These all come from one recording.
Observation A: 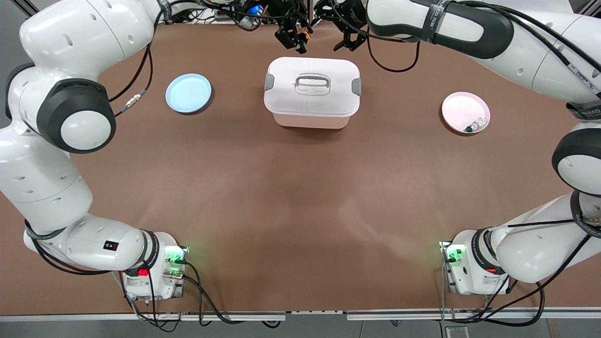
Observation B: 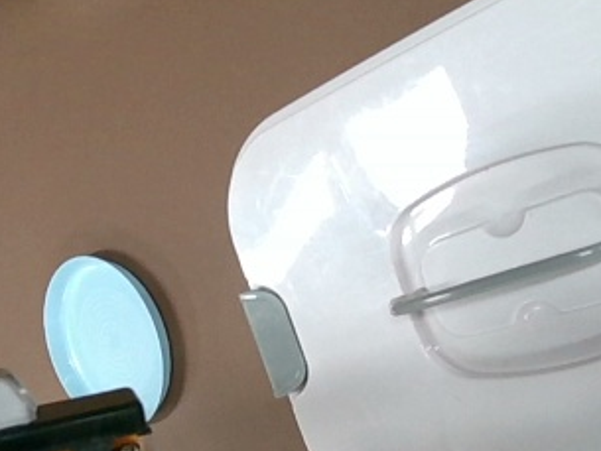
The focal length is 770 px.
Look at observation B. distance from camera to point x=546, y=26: 33 cm
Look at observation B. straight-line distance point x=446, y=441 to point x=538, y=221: 13 cm
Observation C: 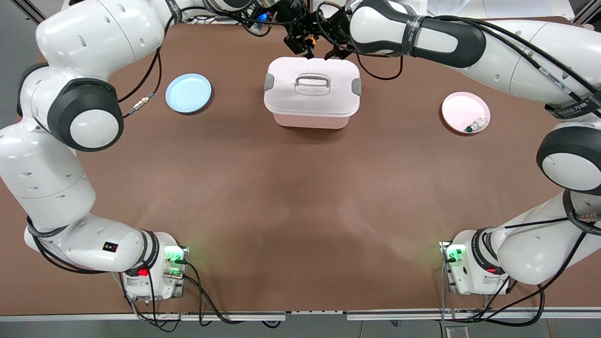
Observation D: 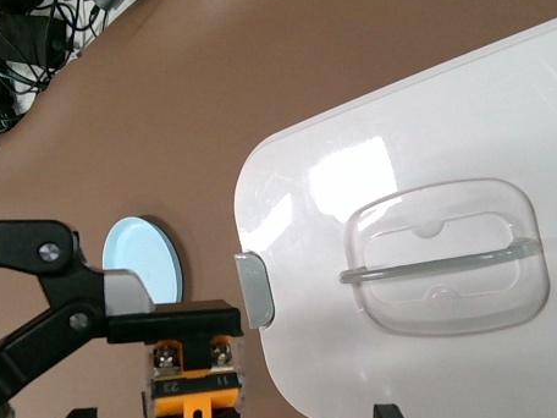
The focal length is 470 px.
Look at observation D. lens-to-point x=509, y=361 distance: 28 cm
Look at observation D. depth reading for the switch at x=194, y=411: 19 cm
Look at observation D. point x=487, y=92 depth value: 28 cm
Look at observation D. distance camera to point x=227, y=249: 63 cm
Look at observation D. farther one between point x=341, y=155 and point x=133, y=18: point x=133, y=18
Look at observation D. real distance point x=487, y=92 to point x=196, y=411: 24 cm
